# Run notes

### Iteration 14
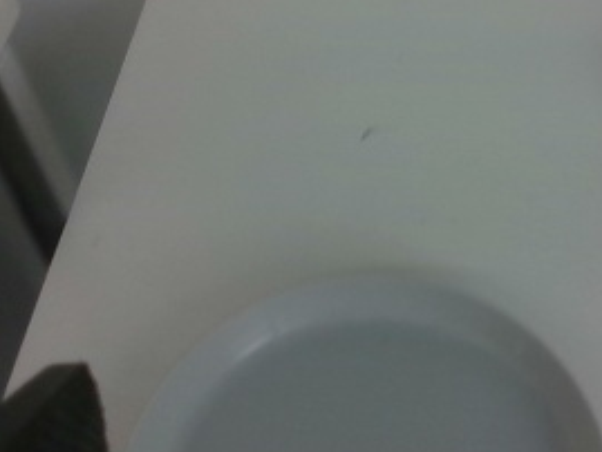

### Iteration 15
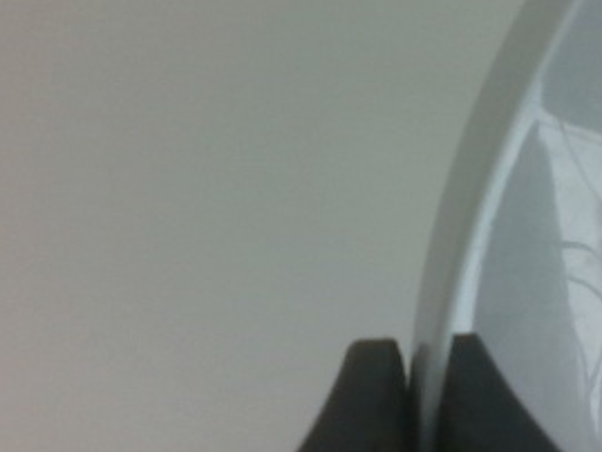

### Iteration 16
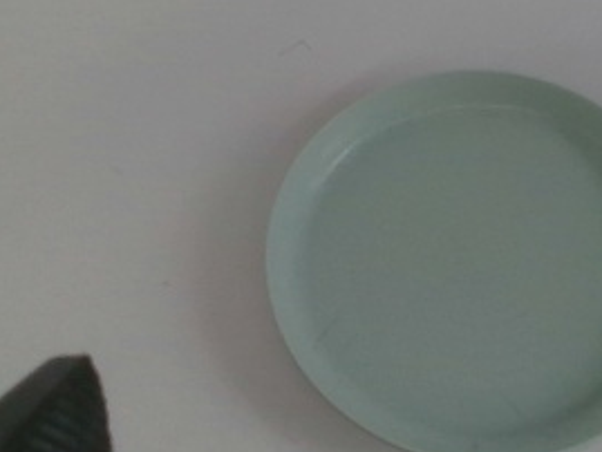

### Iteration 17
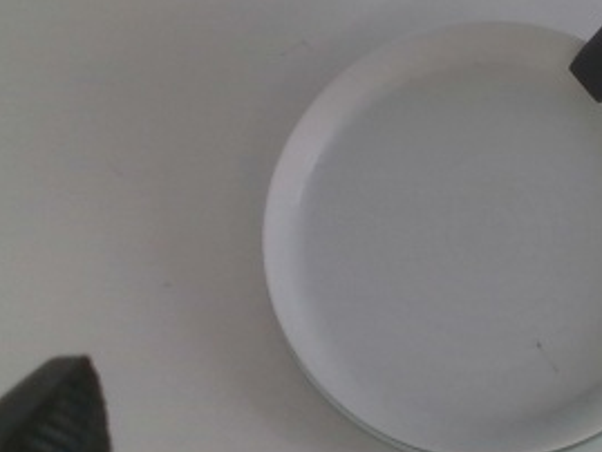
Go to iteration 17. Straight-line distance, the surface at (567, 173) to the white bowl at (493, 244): 5.5 cm.
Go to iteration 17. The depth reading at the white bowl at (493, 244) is 46.7 cm.
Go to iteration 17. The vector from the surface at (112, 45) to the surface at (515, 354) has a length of 27.3 cm.
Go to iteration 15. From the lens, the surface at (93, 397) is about 25.7 cm away.
